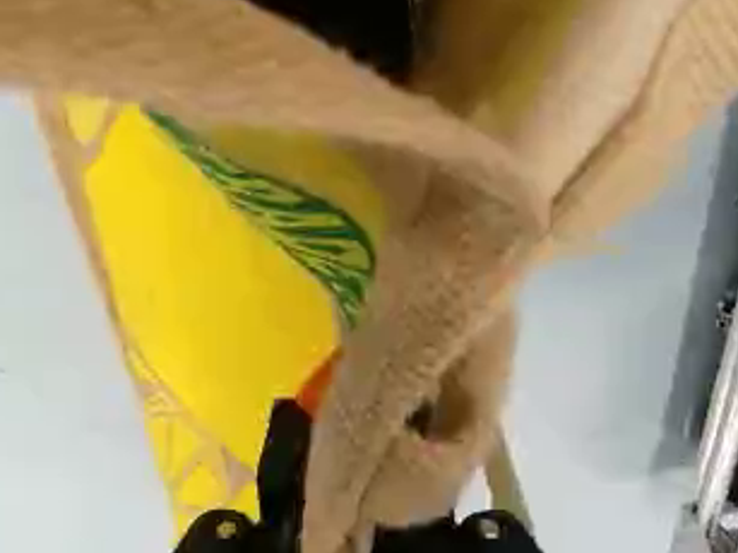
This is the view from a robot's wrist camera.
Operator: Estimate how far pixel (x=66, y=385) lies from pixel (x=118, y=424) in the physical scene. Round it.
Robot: 5 cm
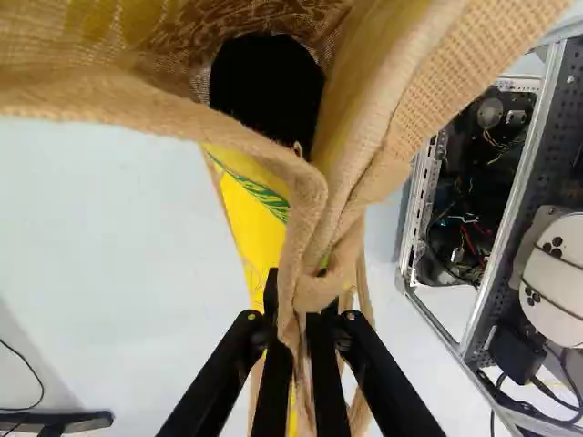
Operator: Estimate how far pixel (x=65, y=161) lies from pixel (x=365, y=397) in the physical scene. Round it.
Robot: 74 cm
